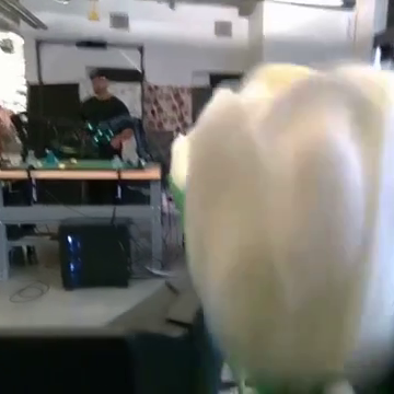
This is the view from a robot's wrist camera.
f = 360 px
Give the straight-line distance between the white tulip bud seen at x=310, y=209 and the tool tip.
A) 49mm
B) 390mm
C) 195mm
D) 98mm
A
